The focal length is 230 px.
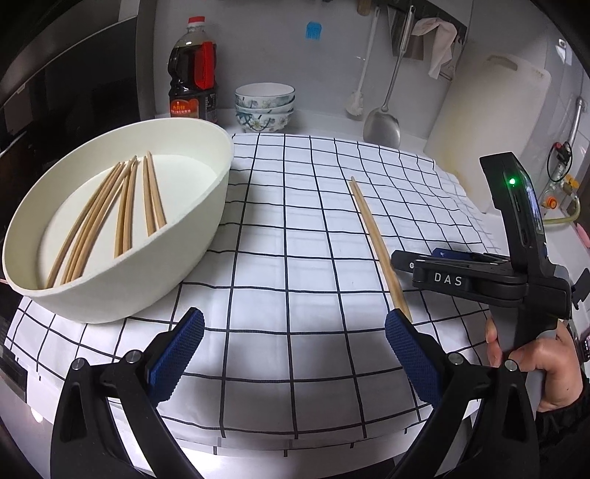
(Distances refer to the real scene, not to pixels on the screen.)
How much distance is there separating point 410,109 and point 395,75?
148 mm

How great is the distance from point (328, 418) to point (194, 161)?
1.051ft

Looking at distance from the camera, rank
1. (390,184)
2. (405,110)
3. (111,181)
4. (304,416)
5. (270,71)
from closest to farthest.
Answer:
(304,416) → (111,181) → (390,184) → (270,71) → (405,110)

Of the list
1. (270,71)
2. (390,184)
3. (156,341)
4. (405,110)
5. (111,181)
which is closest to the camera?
(156,341)

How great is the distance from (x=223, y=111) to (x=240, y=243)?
379 mm

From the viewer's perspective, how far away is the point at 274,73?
1.266 feet

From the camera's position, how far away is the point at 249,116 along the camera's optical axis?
13.95 inches

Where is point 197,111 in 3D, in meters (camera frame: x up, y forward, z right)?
(0.250, 0.335, -0.181)

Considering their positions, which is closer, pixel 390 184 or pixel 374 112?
pixel 390 184

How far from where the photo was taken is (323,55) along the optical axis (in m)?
0.36

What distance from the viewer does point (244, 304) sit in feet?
0.58

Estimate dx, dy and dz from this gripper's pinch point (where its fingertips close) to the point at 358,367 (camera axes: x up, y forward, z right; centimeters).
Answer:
(-5.9, 2.2, 4.9)

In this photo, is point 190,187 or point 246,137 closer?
point 190,187

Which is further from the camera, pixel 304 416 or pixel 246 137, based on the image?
pixel 246 137

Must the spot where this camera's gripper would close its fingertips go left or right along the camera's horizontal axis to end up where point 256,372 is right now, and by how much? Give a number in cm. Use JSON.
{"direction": "left", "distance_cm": 2.7}

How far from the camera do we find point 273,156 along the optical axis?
0.35 m

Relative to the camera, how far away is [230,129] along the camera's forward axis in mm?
422

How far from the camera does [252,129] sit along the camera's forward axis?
381 mm

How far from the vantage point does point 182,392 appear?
0.12m

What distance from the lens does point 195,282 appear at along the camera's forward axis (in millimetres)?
183

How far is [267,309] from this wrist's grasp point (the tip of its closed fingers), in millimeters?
55

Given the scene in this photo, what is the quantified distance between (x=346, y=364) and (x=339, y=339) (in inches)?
0.88

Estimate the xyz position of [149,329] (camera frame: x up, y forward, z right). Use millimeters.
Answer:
(-66, 144, -116)

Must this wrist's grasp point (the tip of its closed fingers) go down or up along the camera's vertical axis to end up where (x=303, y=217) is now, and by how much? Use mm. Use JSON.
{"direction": "up", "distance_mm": 69}

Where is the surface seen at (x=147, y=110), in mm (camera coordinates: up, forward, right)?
(301, 354, -327)

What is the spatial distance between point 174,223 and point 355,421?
0.582 feet
